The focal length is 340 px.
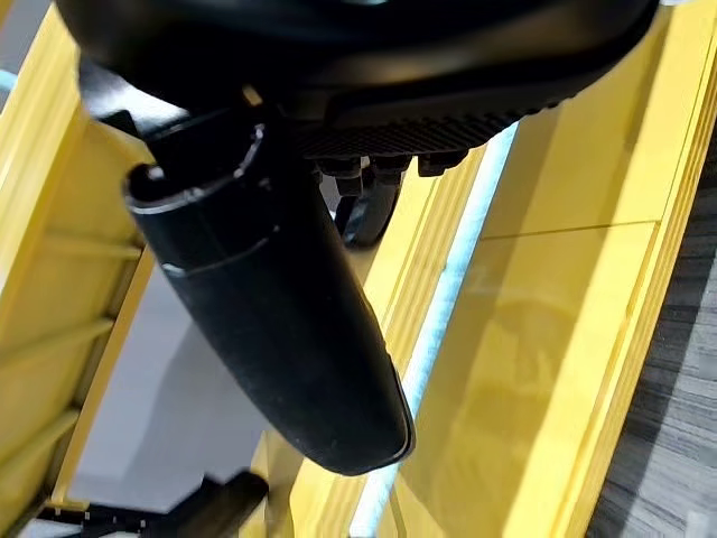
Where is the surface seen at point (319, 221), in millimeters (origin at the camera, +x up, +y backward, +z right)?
(11, -61, -7)

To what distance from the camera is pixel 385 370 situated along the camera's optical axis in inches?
3.24

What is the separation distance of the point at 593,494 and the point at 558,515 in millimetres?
49

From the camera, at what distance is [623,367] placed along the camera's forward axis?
41.2 centimetres

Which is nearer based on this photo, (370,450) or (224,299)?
(224,299)

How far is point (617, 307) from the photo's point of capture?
0.441 m

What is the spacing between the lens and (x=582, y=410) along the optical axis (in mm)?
439

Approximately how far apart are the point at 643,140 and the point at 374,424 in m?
0.628

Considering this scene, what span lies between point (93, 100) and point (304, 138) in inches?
1.21

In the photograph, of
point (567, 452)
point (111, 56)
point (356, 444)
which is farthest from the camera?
point (567, 452)

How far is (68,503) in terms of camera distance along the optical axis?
28.20 inches

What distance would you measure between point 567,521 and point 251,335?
52.2 cm

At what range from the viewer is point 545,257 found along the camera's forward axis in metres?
0.635

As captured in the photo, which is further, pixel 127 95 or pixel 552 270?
pixel 552 270

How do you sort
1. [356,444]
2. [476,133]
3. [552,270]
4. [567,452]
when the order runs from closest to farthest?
[476,133], [356,444], [567,452], [552,270]

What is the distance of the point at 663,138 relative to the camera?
460 millimetres

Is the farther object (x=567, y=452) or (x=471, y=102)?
(x=567, y=452)

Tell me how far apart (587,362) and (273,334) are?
51.7cm

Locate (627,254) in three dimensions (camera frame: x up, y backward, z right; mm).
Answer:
(34, -456, 362)

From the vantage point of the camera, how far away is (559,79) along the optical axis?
49 mm

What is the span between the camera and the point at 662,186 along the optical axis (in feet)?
1.450

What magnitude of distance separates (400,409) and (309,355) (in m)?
0.038

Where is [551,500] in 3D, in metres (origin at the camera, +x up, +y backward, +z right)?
(-0.282, -0.436, 0.249)
